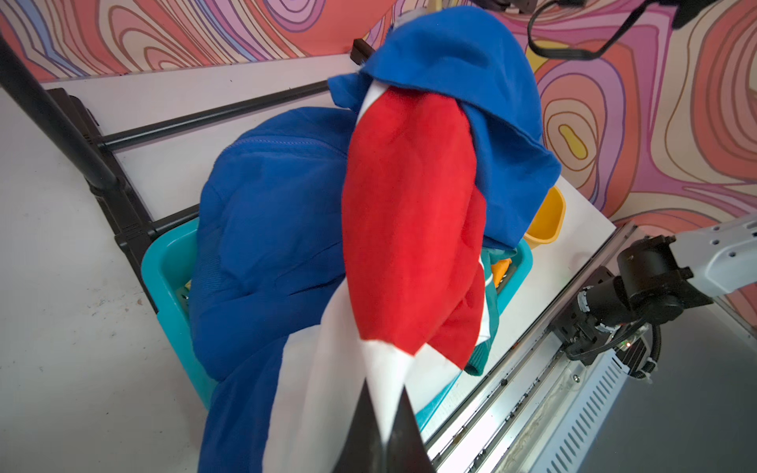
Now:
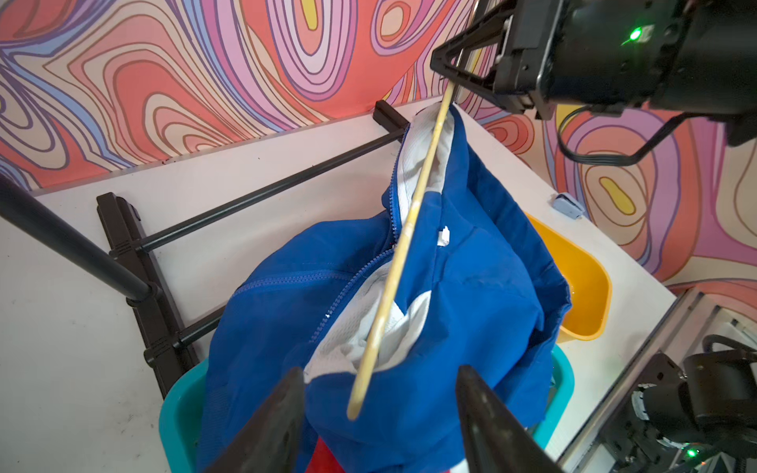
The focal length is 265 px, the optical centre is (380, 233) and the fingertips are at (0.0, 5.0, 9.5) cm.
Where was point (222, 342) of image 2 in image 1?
[216, 186]
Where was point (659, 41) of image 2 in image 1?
out of view
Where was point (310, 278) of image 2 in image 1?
[297, 142]
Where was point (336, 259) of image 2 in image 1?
[321, 134]
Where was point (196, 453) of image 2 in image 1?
[187, 298]
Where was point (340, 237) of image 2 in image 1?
[321, 117]
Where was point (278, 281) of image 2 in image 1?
[267, 140]
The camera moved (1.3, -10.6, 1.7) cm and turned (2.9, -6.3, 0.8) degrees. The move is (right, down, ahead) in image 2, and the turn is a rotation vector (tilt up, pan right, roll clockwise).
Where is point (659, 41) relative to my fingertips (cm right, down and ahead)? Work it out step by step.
In image 1: out of view, so can't triangulate
Depth by eye ≈ 14.2 cm
Right of the camera ≈ 15.0 cm
Down from the camera ≈ -9.7 cm
Offset = (right, down, depth) − fingertips = (15.0, -9.7, 14.2) − (0.0, 5.0, 9.5) = (15.0, -14.7, 4.7) cm
Would the fingertips close on that exact spot? no
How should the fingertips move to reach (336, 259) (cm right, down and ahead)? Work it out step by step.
In image 1: (321, 134)
Lens distortion: small, but non-square pixels can throw off triangulation
Depth by eye ≈ 26.9 cm
Right of the camera ≈ -4.4 cm
Down from the camera ≈ 2.5 cm
Offset = (right, down, depth) − fingertips = (-4.4, 2.5, 26.9) − (0.0, 5.0, 9.5) = (-4.4, -2.5, 17.4) cm
Would the fingertips close on that exact spot? no
